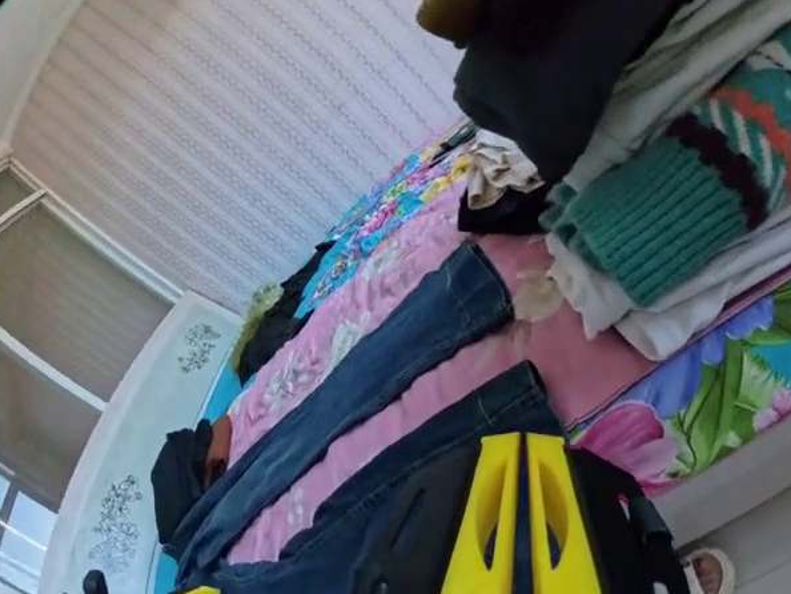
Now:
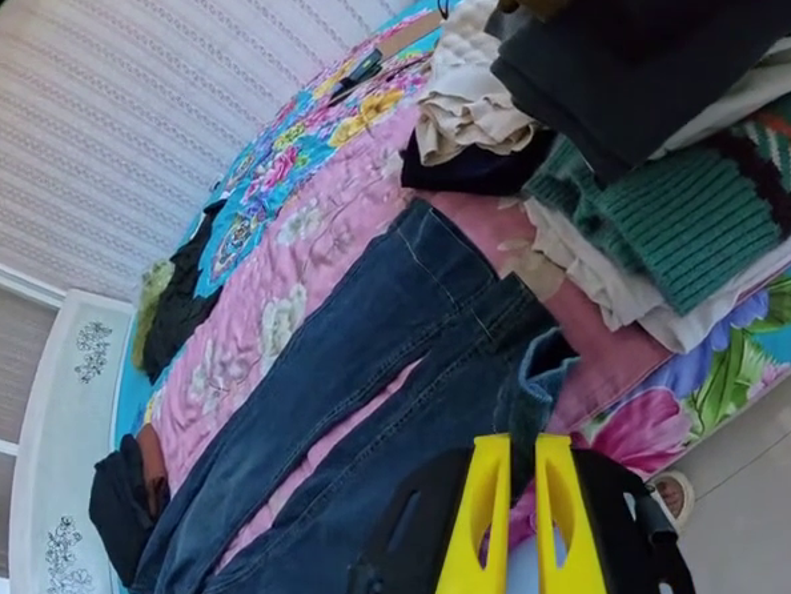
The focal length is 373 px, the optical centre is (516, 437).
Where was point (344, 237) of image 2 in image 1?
[408, 273]
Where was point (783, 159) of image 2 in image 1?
[726, 120]
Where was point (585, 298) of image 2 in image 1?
[572, 312]
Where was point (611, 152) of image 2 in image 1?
[546, 147]
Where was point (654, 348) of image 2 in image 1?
[635, 358]
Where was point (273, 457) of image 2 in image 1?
[305, 449]
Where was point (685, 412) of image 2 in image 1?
[670, 435]
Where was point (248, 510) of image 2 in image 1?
[273, 493]
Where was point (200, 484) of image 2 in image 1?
[247, 467]
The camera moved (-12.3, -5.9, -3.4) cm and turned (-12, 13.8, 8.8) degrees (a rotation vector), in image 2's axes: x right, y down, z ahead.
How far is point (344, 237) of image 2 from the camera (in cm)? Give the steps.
Match in image 1: (408, 273)
Lens distortion: too large to triangulate
Depth by eye ≈ 59.1 cm
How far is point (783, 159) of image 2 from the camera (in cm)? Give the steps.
Match in image 1: (726, 120)
Lens distortion: too large to triangulate
Depth by eye ≈ 17.8 cm
